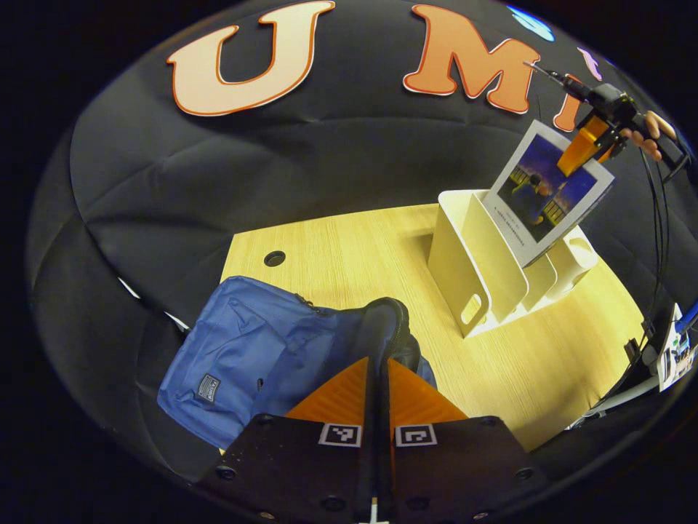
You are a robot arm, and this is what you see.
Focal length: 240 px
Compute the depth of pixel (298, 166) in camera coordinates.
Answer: roughly 0.497m
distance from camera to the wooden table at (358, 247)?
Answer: roughly 0.596m
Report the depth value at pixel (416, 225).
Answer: roughly 0.637m
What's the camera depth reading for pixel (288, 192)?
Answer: roughly 0.563m
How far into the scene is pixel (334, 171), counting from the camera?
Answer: roughly 0.526m
